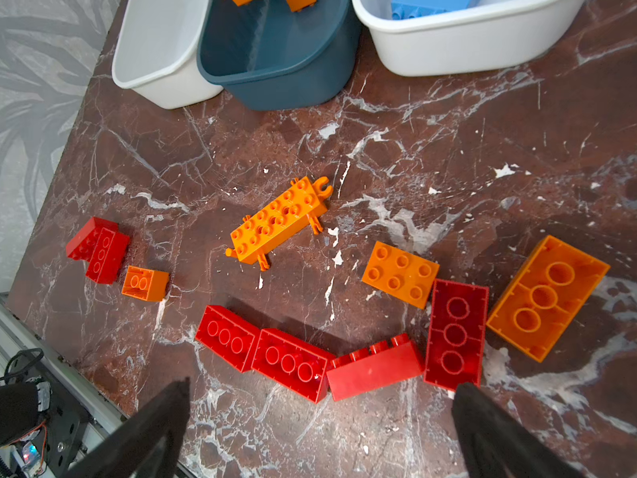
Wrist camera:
From the camera's point of view, does the small orange brick near (x=145, y=283) need to move closer or farther to get to the large orange brick near (x=549, y=298)?
Closer
In the camera view, which horizontal direction from the small orange brick near (x=145, y=283) is the gripper in?
Right
Is the gripper located right or left of the six-stud orange brick near (x=400, y=273) in the camera view?
Left
which side of the image does the large orange brick near (x=549, y=298) need to move toward to line up with the gripper?
Left
Versus the six-stud orange brick near (x=400, y=273), is the small orange brick near (x=145, y=283) closer or farther in camera depth?
Farther
